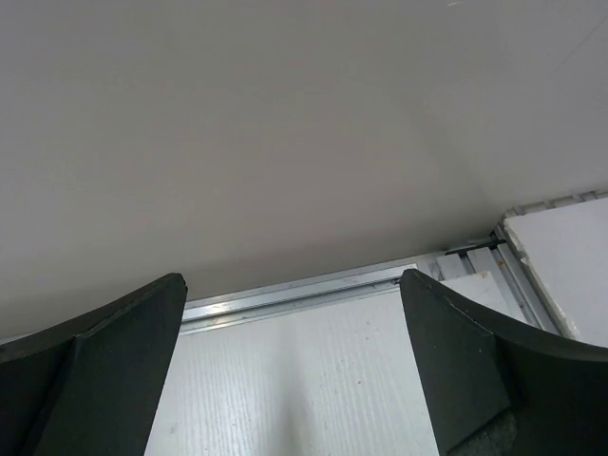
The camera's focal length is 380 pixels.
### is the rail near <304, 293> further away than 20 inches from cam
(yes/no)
No.

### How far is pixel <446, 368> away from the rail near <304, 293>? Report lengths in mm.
206 millimeters.

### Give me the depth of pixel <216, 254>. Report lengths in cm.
29.4 centimeters.

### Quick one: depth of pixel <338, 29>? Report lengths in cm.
16.7 centimeters.

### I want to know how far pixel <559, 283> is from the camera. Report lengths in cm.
29.1 centimeters.

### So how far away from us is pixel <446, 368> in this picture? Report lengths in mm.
103 millimeters.

